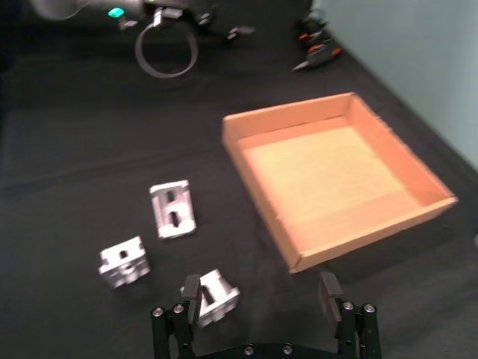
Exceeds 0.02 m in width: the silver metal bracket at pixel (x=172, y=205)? Yes
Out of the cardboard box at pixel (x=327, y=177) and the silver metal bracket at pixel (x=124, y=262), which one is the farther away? cardboard box
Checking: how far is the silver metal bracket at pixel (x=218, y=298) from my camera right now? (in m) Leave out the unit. 0.257
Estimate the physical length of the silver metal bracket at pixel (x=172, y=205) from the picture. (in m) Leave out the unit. 0.055
